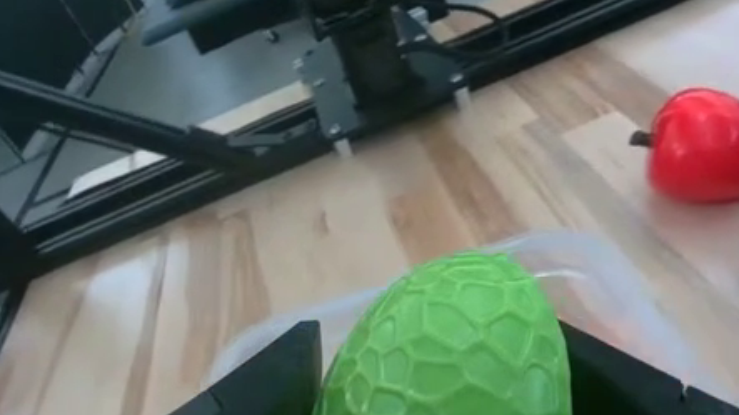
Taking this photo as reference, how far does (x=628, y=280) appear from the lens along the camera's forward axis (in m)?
0.190

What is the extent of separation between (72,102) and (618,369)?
1.438 feet

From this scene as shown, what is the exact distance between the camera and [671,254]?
27.2 centimetres

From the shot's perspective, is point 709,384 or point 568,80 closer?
point 709,384

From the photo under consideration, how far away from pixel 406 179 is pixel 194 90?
3206 millimetres

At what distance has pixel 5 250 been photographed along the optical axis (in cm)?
46.3

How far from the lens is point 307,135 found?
0.463m

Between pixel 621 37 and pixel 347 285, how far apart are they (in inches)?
12.35

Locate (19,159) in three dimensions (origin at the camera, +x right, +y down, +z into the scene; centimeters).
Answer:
(-208.5, -28.5, 324.9)

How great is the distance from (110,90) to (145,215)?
388.9 cm

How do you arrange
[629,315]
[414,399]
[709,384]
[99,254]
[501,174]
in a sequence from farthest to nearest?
[99,254], [501,174], [709,384], [629,315], [414,399]

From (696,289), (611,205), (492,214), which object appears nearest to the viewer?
(696,289)

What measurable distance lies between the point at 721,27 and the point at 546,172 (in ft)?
0.650

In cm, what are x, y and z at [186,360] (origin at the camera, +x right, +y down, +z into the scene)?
(-11.5, 9.6, 33.4)

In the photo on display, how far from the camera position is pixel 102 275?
44.6 centimetres

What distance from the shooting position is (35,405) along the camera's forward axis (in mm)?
349

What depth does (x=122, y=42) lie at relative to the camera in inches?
192.46

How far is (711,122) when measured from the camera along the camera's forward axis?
0.877 ft

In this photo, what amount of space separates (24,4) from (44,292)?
4.243 meters

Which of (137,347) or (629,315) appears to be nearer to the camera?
(629,315)

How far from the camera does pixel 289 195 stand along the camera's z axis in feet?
1.447

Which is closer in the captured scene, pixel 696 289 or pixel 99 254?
pixel 696 289

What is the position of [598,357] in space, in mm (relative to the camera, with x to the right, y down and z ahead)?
(36, 24, 83)
